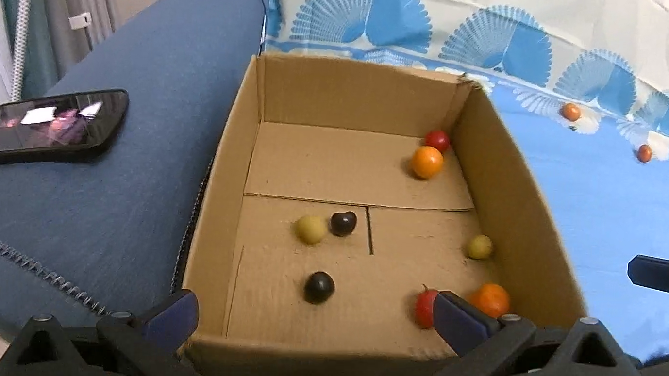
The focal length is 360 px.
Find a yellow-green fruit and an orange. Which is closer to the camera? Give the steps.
Yellow-green fruit: pixel (310, 226), depth ~ 35.1 cm
Orange: pixel (426, 163), depth ~ 41.4 cm
Compare the depths: 35.1 < 41.4
Answer: yellow-green fruit
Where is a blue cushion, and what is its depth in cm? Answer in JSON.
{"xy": [105, 222], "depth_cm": 22.0}
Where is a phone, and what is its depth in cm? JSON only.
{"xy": [75, 126], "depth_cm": 22.8}
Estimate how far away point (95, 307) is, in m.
0.193
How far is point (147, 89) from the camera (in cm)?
30.4
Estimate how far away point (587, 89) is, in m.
0.652
